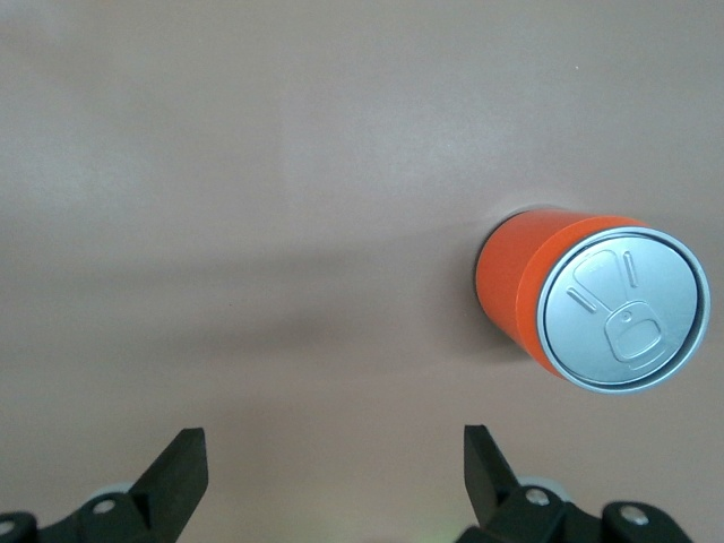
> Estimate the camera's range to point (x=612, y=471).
66.5 cm
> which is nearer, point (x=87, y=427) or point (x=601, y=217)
point (x=601, y=217)
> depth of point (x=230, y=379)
63.7 cm
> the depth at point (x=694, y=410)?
64.6 cm
